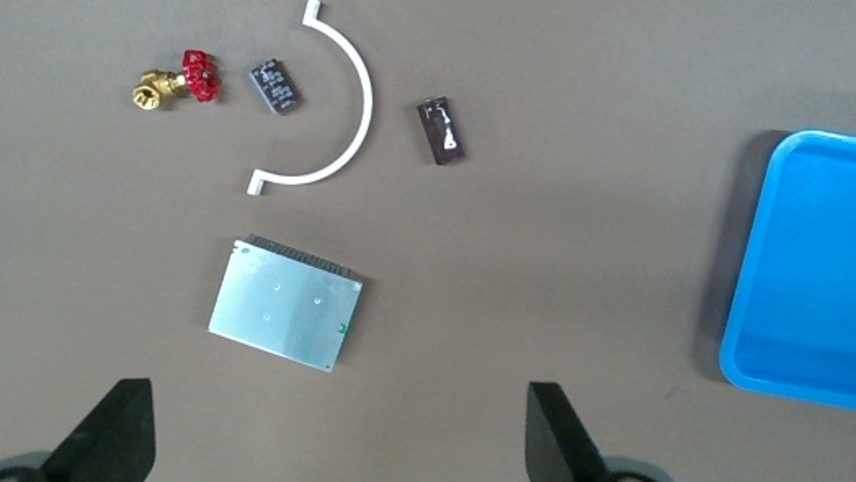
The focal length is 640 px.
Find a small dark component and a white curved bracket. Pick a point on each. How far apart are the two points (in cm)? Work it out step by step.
Small dark component: at (436, 121), depth ≈ 60.9 cm
White curved bracket: at (311, 18), depth ≈ 59.8 cm
Offset in the image plane ≈ 15.3 cm
Depth offset = 60.9 − 59.8 = 1.1 cm
Straight-line distance = √(offset in the image plane² + depth offset²) = √(15.3² + 1.1²) = 15.3 cm
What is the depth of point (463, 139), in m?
0.630
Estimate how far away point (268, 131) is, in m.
0.634
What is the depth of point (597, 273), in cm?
64.4
